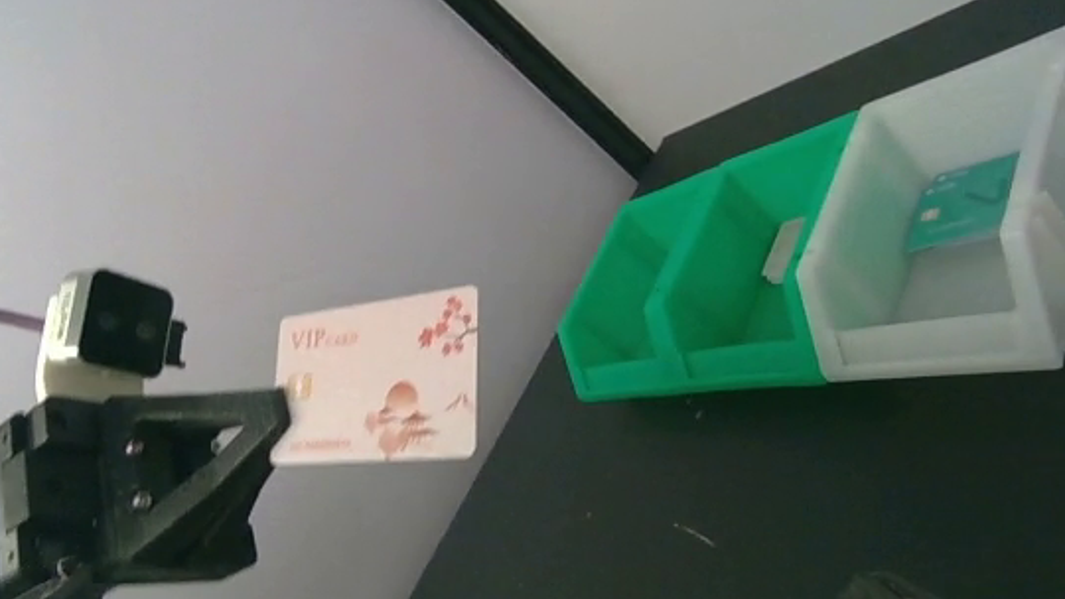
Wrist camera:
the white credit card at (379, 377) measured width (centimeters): 5.3
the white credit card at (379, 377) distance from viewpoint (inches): 10.0
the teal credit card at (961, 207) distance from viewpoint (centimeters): 46.1
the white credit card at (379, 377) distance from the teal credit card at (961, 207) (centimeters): 40.3
